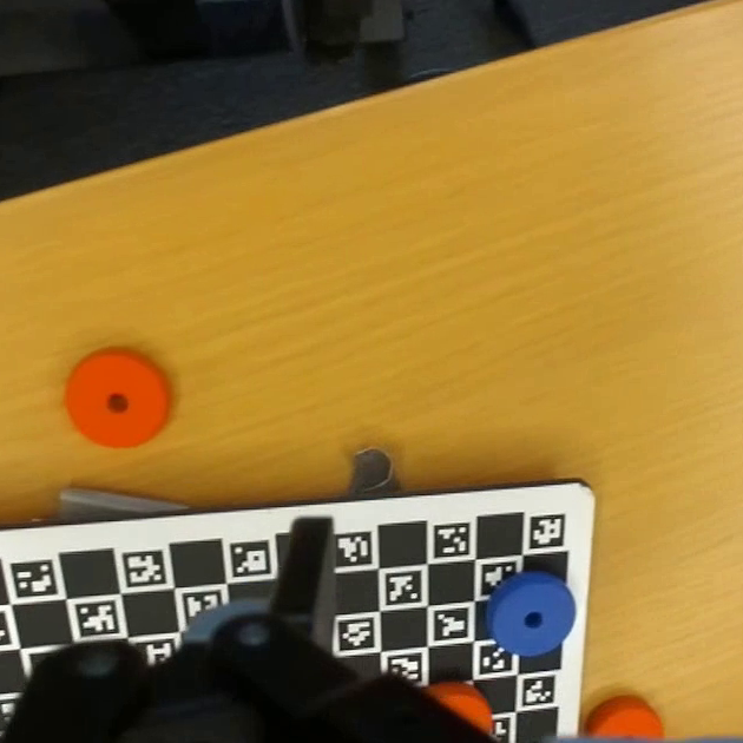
How far back from the lens is the blue disc?
a) 7 inches
b) 4 inches
c) 14 inches
d) 26 inches
c
Would the blue disc go between two walls 2.9 inches apart?
a) No
b) Yes
b
